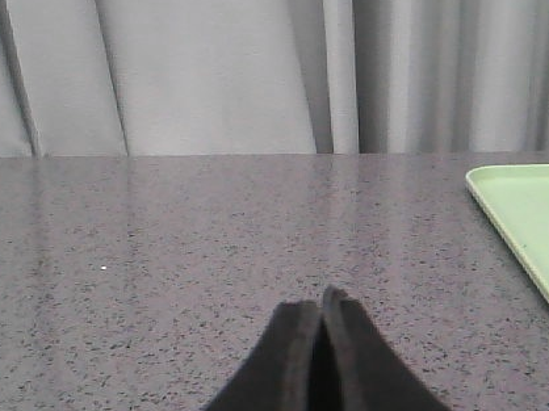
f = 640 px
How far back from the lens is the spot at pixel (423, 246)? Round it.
Approximately 0.42m.
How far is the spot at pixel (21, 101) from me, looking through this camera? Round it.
Approximately 0.68m.
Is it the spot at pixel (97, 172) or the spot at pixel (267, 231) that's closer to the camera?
The spot at pixel (267, 231).
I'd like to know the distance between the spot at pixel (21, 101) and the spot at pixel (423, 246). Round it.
Approximately 0.46m.
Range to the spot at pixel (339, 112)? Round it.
Approximately 0.66m.
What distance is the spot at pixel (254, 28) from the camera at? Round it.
Approximately 0.63m.
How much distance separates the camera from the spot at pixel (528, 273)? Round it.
Approximately 0.36m.
